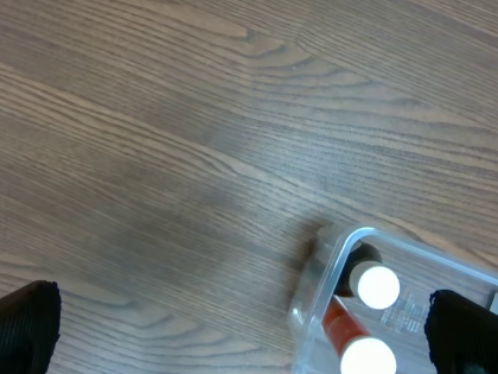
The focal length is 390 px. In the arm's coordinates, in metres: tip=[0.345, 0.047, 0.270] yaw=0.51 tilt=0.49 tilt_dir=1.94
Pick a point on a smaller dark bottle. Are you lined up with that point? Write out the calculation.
Smaller dark bottle: at (368, 280)
Where the gripper would land: (219, 211)
Offset right in the picture ≈ 0.099 m
Offset up in the picture ≈ -0.037 m
Picture right, in the arm's axes = (cos(yaw), sin(yaw)) = (cos(0.51), sin(0.51)) = (0.873, 0.488)
Picture up, in the arm's axes = (-sin(yaw), cos(yaw)) = (-0.488, 0.873)
Move = offset right × picture right + offset up × picture up = 0.099 × (0.873, 0.488) + (-0.037) × (-0.488, 0.873) = (0.104, 0.016) m
New position = tip + move = (0.345, 0.047) + (0.104, 0.016) = (0.449, 0.063) m
Distance to move = √(0.104² + 0.016²) = 0.105 m
Lined up (within 0.02 m)? 0.105 ≥ 0.02, so no
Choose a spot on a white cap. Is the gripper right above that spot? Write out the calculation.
White cap: at (368, 360)
Where the gripper would land: (219, 211)
Offset right in the picture ≈ 0.090 m
Offset up in the picture ≈ -0.080 m
Picture right, in the arm's axes = (cos(yaw), sin(yaw)) = (cos(0.51), sin(0.51)) = (0.873, 0.488)
Picture up, in the arm's axes = (-sin(yaw), cos(yaw)) = (-0.488, 0.873)
Move = offset right × picture right + offset up × picture up = 0.090 × (0.873, 0.488) + (-0.080) × (-0.488, 0.873) = (0.118, -0.026) m
New position = tip + move = (0.345, 0.047) + (0.118, -0.026) = (0.463, 0.021) m
Distance to move = √(0.118² + (-0.026)²) = 0.121 m
Lined up (within 0.02 m)? 0.121 ≥ 0.02, so no
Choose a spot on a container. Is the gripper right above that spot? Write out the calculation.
Container: at (395, 324)
Where the gripper would land: (219, 211)
Offset right in the picture ≈ 0.175 m
Offset up in the picture ≈ -0.112 m
Picture right, in the arm's axes = (cos(yaw), sin(yaw)) = (cos(0.51), sin(0.51)) = (0.873, 0.488)
Picture up, in the arm's axes = (-sin(yaw), cos(yaw)) = (-0.488, 0.873)
Move = offset right × picture right + offset up × picture up = 0.175 × (0.873, 0.488) + (-0.112) × (-0.488, 0.873) = (0.207, -0.012) m
New position = tip + move = (0.345, 0.047) + (0.207, -0.012) = (0.552, 0.035) m
Distance to move = √(0.207² + (-0.012)²) = 0.207 m
Lined up (within 0.02 m)? 0.207 ≥ 0.02, so no
